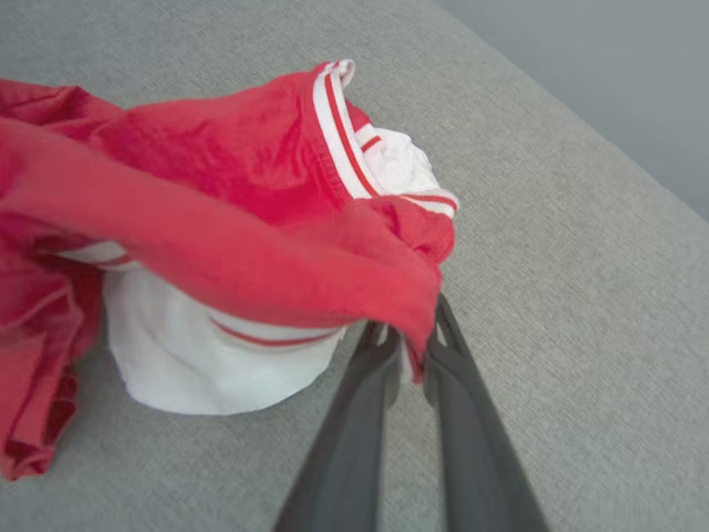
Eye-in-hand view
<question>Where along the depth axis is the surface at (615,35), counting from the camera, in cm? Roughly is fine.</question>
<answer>35 centimetres</answer>
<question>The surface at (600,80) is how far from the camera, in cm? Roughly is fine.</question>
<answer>39 centimetres</answer>
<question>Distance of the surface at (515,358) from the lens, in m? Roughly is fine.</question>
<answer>0.19 metres</answer>
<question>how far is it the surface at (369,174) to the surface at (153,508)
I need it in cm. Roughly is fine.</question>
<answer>18 centimetres</answer>
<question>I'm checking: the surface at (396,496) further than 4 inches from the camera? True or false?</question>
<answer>true</answer>
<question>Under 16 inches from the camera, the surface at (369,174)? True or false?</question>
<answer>true</answer>
